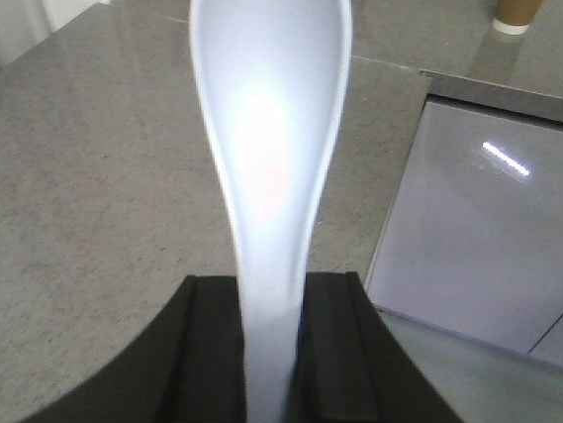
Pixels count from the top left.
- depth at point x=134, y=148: 65.8 cm.
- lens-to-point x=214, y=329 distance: 9.4 cm.
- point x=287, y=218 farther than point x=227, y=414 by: 2.7 cm.
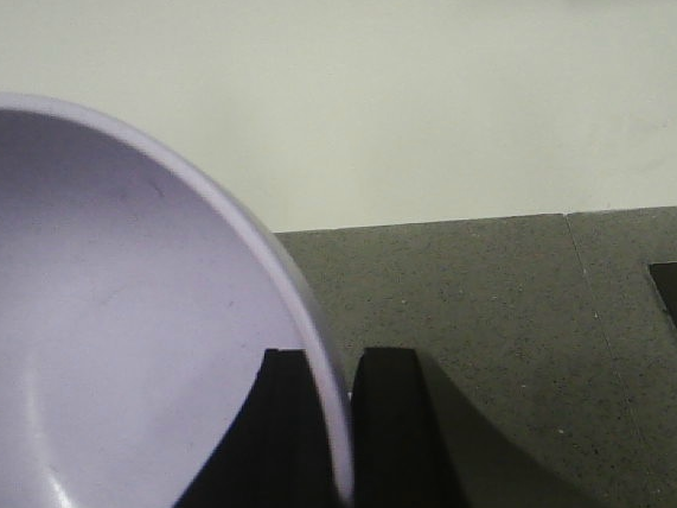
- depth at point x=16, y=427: 16.1 cm.
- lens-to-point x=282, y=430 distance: 8.7 cm.
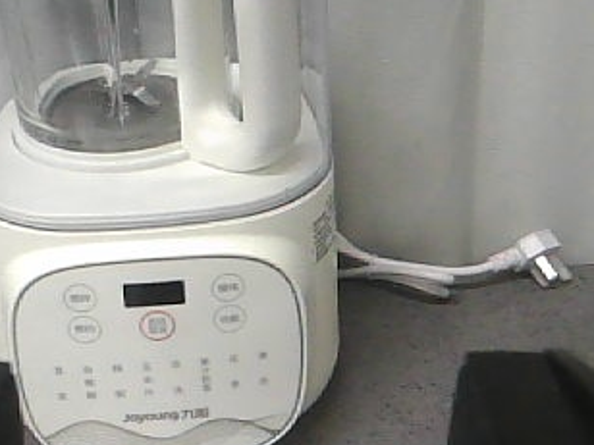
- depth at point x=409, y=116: 65.5 cm.
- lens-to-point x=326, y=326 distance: 52.9 cm.
